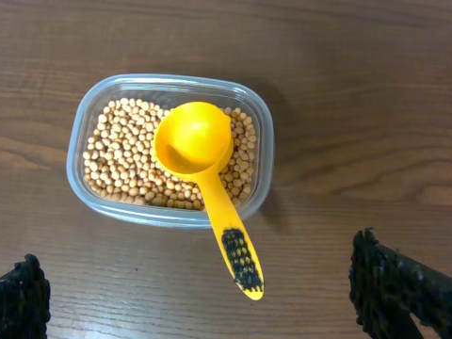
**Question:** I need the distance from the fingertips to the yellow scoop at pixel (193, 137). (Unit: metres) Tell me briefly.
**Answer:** Looks like 0.179 m.

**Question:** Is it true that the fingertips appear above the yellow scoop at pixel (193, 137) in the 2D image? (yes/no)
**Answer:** No.

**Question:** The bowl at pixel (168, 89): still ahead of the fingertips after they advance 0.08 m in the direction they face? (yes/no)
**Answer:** Yes

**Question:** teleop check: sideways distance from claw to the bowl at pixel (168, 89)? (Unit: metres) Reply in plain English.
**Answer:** Roughly 0.017 m to the left for the bowl at pixel (168, 89).

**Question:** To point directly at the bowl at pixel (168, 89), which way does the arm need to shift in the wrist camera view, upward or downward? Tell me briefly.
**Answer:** Up.

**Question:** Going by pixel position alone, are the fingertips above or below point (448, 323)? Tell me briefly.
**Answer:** The fingertips appear above point (448, 323) in the image.

